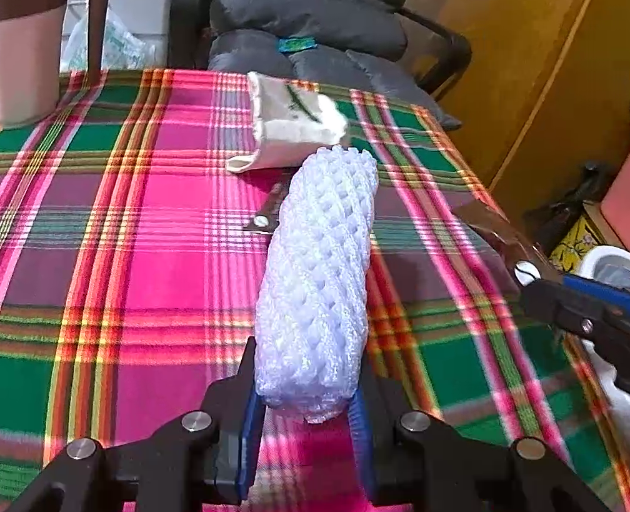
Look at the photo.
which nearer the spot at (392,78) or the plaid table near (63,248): the plaid table near (63,248)
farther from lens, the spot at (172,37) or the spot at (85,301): the spot at (172,37)
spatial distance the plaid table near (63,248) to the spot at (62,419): 93mm
